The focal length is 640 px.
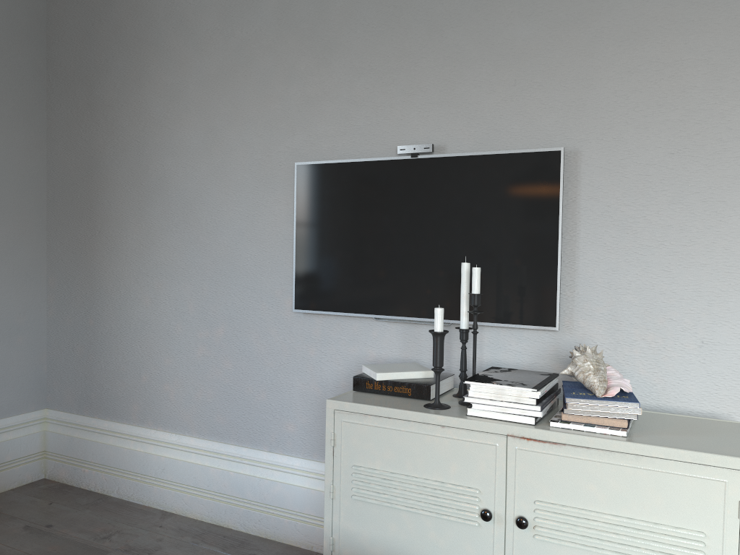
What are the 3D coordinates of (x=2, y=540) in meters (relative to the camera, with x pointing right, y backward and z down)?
(-1.51, -2.64, 1.10)

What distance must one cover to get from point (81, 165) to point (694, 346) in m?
2.87

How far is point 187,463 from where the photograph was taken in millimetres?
2897

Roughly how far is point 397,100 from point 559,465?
4.70 ft

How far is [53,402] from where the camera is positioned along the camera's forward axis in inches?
133

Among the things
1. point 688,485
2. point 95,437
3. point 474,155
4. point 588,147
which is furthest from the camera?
point 95,437

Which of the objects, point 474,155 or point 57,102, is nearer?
point 474,155

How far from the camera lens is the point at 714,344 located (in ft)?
6.43

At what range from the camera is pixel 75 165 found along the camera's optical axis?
10.7ft

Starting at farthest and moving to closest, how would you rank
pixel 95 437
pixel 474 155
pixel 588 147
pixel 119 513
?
1. pixel 95 437
2. pixel 119 513
3. pixel 474 155
4. pixel 588 147

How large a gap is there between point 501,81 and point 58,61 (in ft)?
7.70

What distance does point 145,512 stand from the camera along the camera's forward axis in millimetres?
2951

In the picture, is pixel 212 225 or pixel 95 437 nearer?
pixel 212 225

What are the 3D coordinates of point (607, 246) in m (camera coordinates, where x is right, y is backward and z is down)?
(0.78, -2.09, -0.09)

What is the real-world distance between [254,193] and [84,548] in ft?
5.26

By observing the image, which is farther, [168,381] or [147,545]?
[168,381]

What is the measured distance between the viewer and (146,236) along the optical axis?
304cm

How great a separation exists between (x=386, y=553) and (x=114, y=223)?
209 centimetres

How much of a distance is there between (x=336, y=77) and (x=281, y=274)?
829mm

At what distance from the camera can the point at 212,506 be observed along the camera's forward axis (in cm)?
284

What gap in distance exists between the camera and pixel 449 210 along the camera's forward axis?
90.6 inches

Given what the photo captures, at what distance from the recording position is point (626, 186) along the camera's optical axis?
2063 millimetres

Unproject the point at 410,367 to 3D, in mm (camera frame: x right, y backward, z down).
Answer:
(135, -2162, 318)
